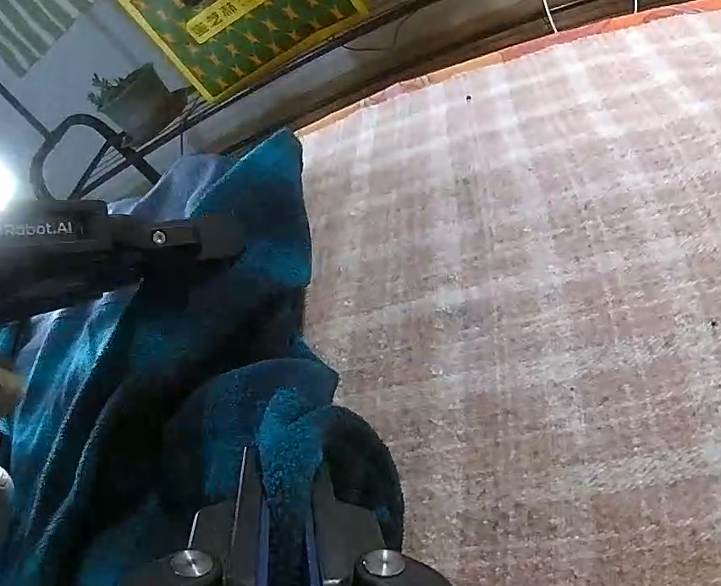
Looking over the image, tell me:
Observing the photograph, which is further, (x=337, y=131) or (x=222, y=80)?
(x=222, y=80)

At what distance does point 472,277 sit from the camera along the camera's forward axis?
0.204 meters

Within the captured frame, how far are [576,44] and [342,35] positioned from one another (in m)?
0.568

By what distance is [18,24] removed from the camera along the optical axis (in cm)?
76.6

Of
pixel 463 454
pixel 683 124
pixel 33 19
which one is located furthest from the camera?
pixel 33 19

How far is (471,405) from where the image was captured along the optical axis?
0.168m

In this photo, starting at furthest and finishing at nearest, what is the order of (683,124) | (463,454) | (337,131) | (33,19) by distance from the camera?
(33,19)
(337,131)
(683,124)
(463,454)

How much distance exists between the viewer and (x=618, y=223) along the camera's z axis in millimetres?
184

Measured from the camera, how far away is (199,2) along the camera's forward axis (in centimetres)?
70.2

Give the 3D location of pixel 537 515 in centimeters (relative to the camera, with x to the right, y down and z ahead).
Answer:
(5.3, 6.2, 13.5)

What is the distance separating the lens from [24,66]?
841mm

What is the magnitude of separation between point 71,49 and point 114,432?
3.268ft

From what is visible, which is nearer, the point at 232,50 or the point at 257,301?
the point at 257,301

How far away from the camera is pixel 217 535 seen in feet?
0.284

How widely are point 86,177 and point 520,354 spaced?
121.4 cm

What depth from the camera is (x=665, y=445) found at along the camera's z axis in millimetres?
128

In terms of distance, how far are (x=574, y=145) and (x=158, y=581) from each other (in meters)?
0.232

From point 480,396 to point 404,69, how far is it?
100.4cm

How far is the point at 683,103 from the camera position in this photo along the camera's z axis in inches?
7.91

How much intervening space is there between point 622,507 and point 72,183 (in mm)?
1305

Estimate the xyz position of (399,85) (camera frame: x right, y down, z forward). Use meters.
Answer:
(0.030, -0.142, 0.341)

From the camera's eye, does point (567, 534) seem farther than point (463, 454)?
No

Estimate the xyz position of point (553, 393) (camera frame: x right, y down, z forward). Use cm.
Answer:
(6.3, 3.1, 15.7)
